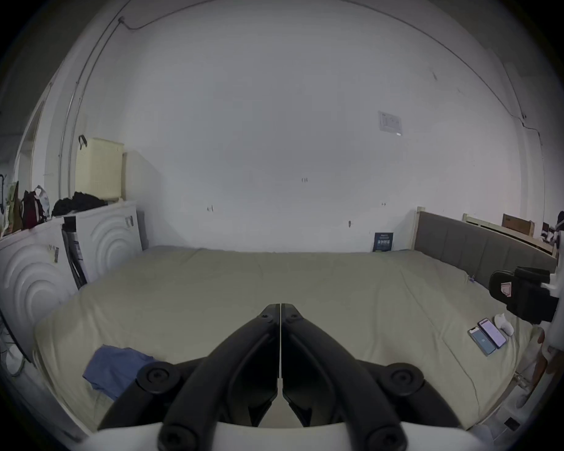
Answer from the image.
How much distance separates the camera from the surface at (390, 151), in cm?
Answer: 107.1 cm
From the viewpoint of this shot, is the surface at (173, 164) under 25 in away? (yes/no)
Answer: No
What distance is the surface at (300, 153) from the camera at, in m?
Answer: 1.082 m
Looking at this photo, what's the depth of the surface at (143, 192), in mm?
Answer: 1109 mm
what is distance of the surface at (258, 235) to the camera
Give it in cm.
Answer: 118.9 cm
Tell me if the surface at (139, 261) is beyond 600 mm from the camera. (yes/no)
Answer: Yes
